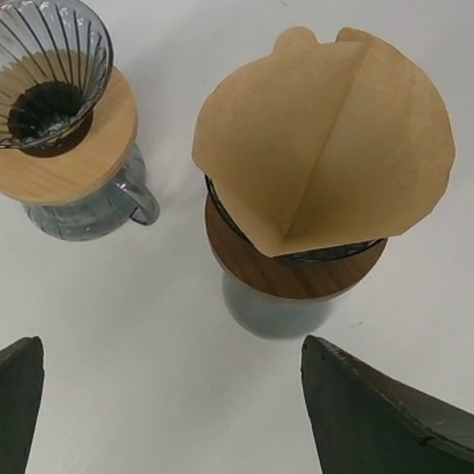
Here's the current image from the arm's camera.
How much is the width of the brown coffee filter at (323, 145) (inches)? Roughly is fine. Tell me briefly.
About 4 in.
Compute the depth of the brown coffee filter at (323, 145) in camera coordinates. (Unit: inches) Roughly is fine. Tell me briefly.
Estimated at 10 in.
